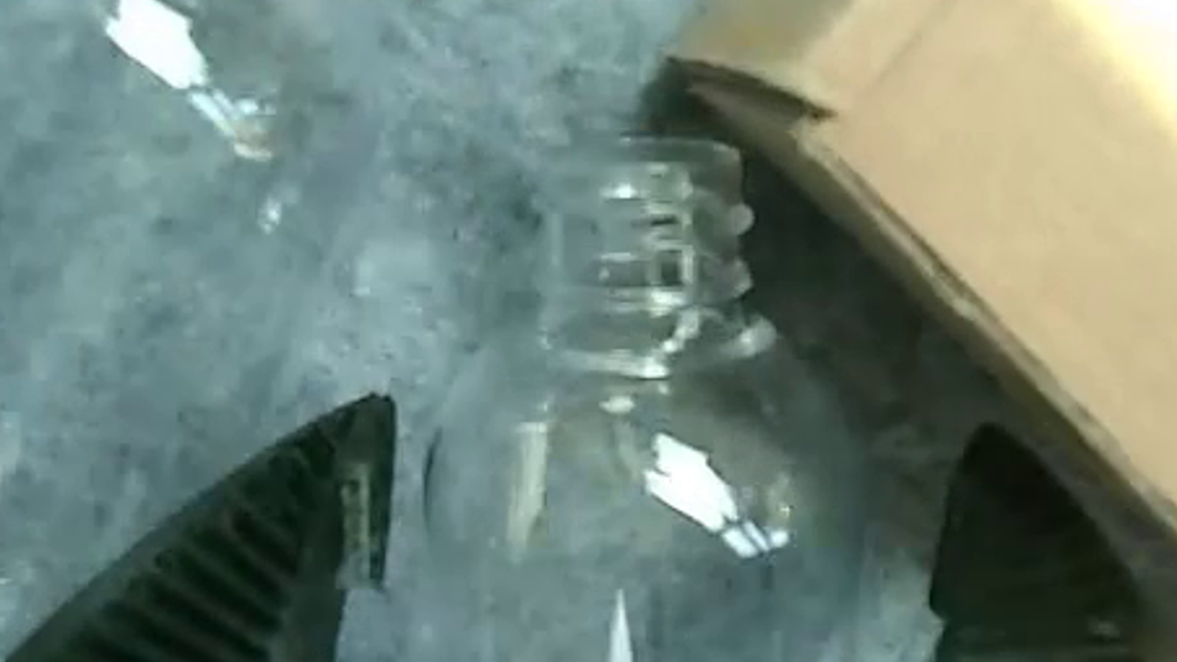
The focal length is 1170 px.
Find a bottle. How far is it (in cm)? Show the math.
Location: (647, 488)
Edge pixels: (425, 489), (860, 489)
Size in pixels = 860 − 425 = 435 px
Real size ≈ 4.9 cm
Distance = focal length × real size / size in pixels = 1170 × 4.9 / 435 = 13.2 cm
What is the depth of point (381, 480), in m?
0.11
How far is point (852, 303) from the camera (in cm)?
12.9
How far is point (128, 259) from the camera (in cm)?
12.7
